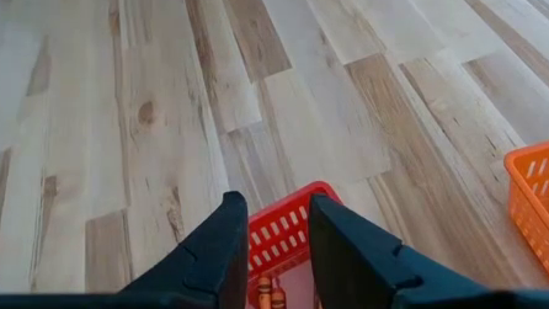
Does the direction the gripper faces take it within 51 mm of the red basket at (x=277, y=243)? Write 1 for yes and 0 for no. 0
would 100 mm of forward travel leave the gripper short of the red basket at (x=277, y=243)
Write 1 for yes and 0 for no. 1
